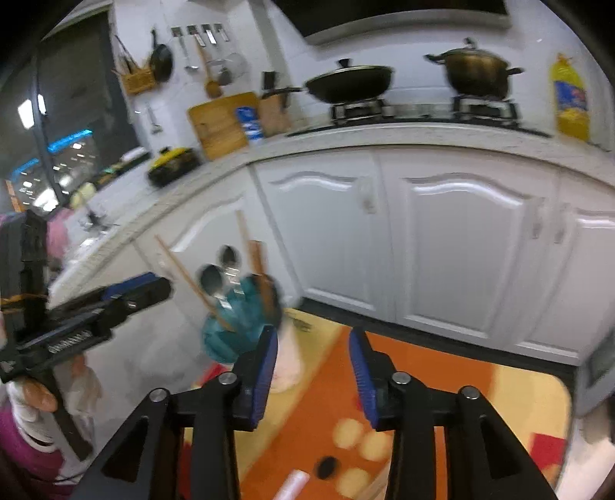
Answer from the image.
[INFO] the point at (277, 439) z distance from camera: 0.262m.
[INFO] nearer item, the point at (324, 171) vs the point at (309, 122): The point at (324, 171).
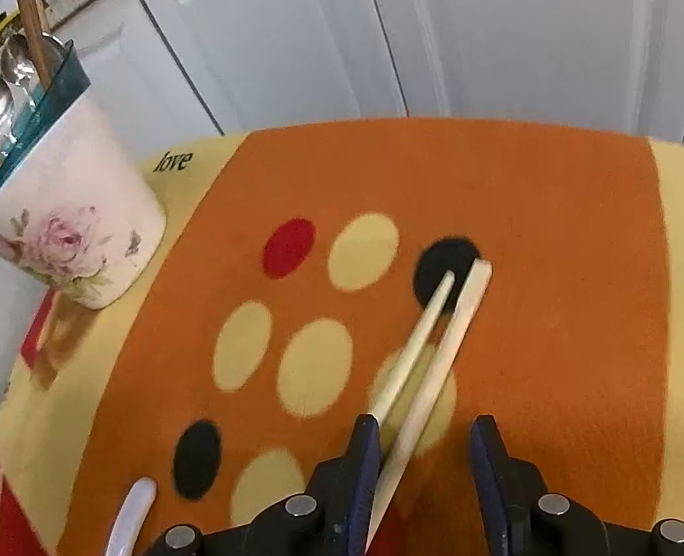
[INFO] the point at (584, 394) z distance from camera: 0.109m.
[INFO] nearer item, the point at (379, 227) vs the point at (136, 43): The point at (379, 227).
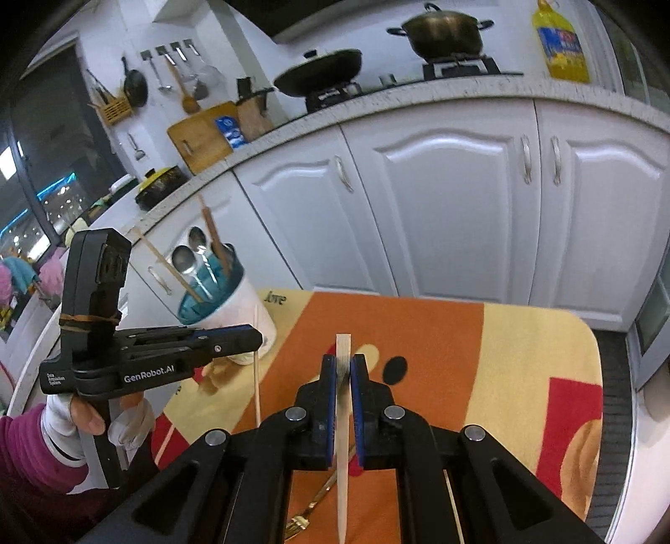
[INFO] the point at (378, 292) z distance from camera: 0.932m.
[INFO] nearer item, the point at (274, 404) vs the point at (262, 155): The point at (274, 404).
